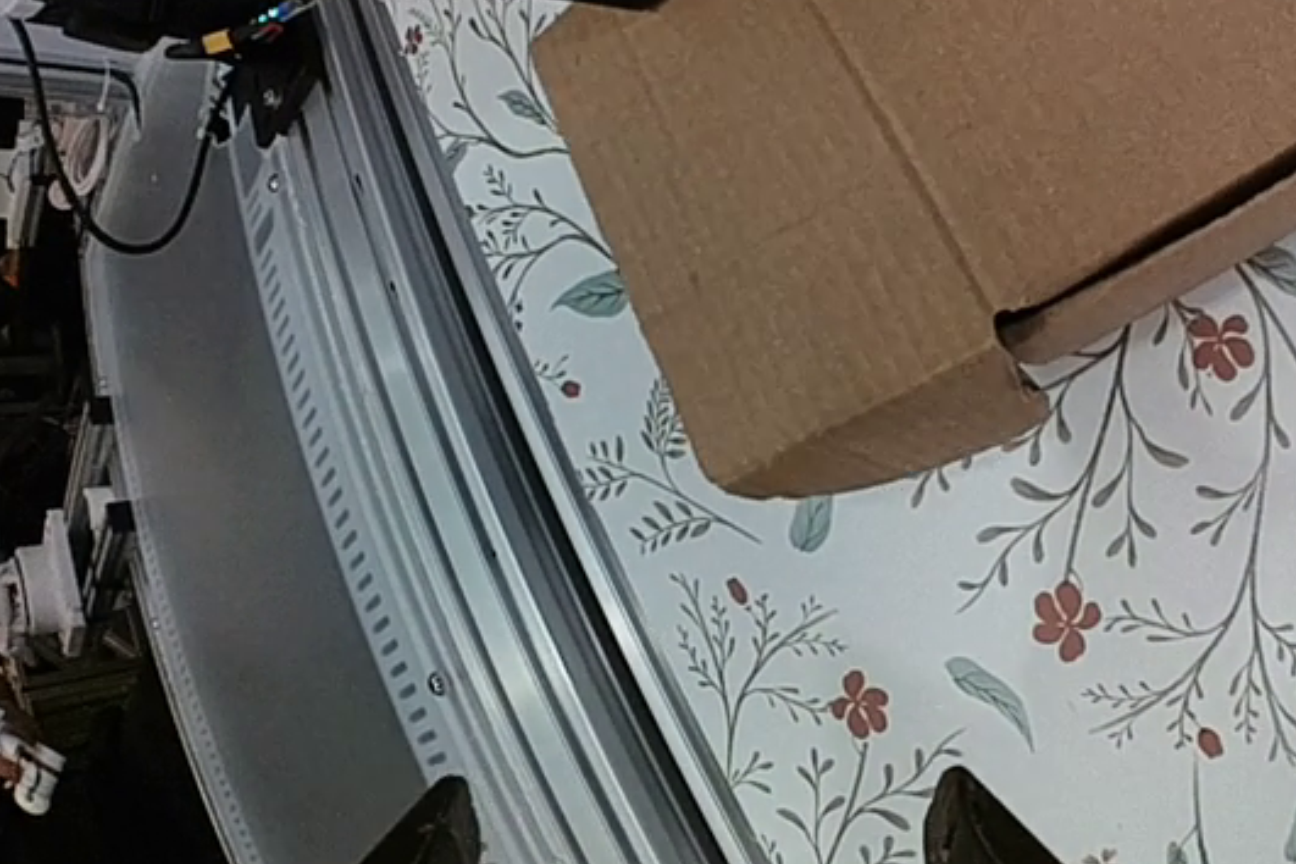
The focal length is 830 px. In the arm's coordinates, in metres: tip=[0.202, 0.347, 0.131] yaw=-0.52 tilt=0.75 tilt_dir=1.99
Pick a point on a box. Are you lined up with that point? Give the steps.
Box: pixel (994, 74)
Where the gripper would land if lowered vertically: (1001, 590)
Error right in the image ≈ 0.023 m
Error up in the image ≈ 0.099 m
Image right, in the arm's axes = (cos(yaw), sin(yaw)) = (cos(-0.52), sin(-0.52)) = (0.868, -0.497)
Image up, in the arm's axes = (-sin(yaw), cos(yaw)) = (0.497, 0.868)
Move = error right × image right + error up × image up = 0.023 × (0.868, -0.497) + 0.099 × (0.497, 0.868) = (0.069, 0.075) m
Target = tip + move = (0.202, 0.347) + (0.069, 0.075) = (0.271, 0.422) m
Distance to move = √(0.069² + 0.075²) = 0.102 m
Lined up (within 0.02 m)? 0.102 ≥ 0.02, so no
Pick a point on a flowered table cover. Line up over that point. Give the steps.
Flowered table cover: pixel (1180, 613)
Where the gripper would land if lowered vertically: (1001, 590)
Error right in the image ≈ 0.045 m
Error up in the image ≈ -0.003 m
Image right, in the arm's axes = (cos(yaw), sin(yaw)) = (cos(-0.52), sin(-0.52)) = (0.868, -0.497)
Image up, in the arm's axes = (-sin(yaw), cos(yaw)) = (0.497, 0.868)
Move = error right × image right + error up × image up = 0.045 × (0.868, -0.497) + (-0.003) × (0.497, 0.868) = (0.038, -0.025) m
Target = tip + move = (0.202, 0.347) + (0.038, -0.025) = (0.240, 0.322) m
Distance to move = √(0.038² + (-0.025)²) = 0.045 m
Lined up before moving (within 0.02 m)? 0.045 ≥ 0.02, so no
